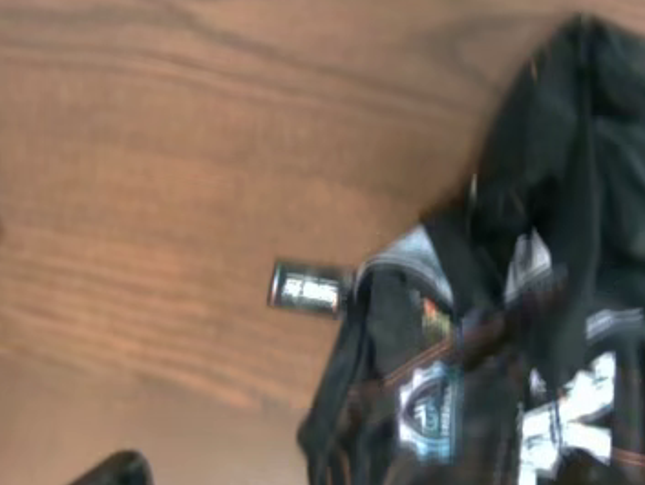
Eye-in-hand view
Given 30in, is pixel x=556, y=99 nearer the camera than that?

Yes.

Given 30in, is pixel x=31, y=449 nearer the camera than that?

Yes.

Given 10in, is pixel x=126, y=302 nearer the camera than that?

No.

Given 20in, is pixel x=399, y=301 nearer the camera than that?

Yes.

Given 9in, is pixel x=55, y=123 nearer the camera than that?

No.

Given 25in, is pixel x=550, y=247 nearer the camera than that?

Yes.

